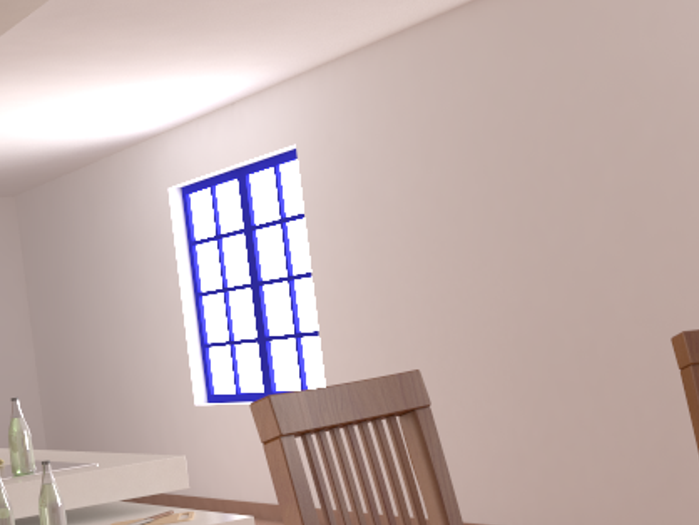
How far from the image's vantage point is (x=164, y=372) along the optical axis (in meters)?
10.0

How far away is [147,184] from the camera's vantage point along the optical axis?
9965 mm

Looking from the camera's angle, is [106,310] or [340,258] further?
[106,310]

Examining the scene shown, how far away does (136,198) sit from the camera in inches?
400

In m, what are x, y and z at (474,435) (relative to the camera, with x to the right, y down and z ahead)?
(0.59, 0.82, 7.04)

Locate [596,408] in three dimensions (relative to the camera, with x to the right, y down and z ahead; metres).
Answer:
(1.04, 0.62, 6.29)

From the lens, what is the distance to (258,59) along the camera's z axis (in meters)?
7.51

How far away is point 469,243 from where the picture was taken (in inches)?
274

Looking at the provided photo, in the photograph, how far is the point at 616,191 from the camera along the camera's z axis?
608cm

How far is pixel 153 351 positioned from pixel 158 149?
141 centimetres

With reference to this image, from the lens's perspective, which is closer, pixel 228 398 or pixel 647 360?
pixel 647 360

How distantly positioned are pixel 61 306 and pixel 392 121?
496cm

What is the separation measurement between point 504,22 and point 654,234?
128 centimetres

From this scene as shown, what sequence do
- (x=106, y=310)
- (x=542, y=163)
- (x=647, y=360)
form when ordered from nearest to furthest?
1. (x=647, y=360)
2. (x=542, y=163)
3. (x=106, y=310)

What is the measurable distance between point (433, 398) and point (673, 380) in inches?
65.7

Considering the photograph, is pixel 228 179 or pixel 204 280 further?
pixel 204 280

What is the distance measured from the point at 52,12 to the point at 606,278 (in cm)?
249

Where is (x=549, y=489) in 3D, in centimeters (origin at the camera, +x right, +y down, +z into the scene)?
(89, 101, 659)

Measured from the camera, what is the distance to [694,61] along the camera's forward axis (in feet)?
18.6

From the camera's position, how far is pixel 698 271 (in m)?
5.73

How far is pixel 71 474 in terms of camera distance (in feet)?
13.9

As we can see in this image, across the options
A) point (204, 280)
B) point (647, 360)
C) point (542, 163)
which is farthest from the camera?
point (204, 280)

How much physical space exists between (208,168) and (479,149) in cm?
277
